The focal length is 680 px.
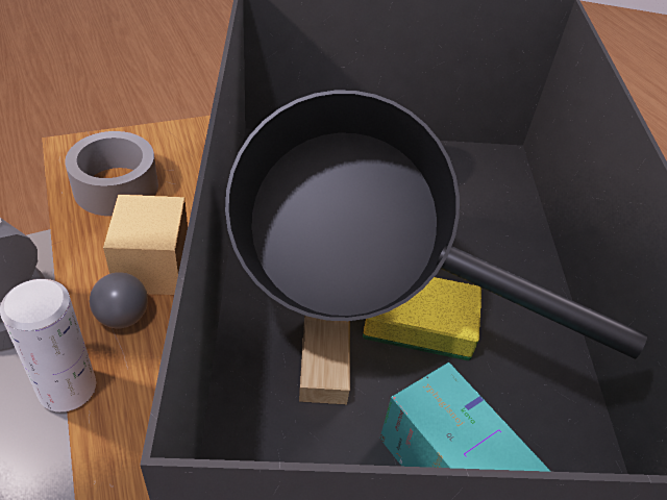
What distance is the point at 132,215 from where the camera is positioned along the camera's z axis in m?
0.703

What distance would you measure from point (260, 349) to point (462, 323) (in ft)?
0.676

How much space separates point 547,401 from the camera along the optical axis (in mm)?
670

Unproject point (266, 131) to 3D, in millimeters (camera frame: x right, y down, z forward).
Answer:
(-60, -106, 603)

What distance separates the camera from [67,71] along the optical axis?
8.243ft

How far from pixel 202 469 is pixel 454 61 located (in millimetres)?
648

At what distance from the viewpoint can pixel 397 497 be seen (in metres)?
0.398

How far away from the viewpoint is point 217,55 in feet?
8.753

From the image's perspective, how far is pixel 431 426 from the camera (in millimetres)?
557

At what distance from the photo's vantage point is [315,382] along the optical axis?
63.0 centimetres

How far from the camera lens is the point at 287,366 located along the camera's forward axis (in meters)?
0.673

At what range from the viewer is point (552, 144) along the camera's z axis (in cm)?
84.6

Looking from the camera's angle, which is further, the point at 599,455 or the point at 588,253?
the point at 588,253

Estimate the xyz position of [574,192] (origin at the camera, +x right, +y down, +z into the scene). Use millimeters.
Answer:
(275, -66, 773)

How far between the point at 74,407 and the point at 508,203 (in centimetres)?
56.4

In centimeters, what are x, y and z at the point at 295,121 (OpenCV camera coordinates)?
(-3.5, -12.0, 62.7)

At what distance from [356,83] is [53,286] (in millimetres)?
487

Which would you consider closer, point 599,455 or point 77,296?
point 599,455

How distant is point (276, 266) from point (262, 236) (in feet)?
0.110

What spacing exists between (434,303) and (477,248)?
144 mm
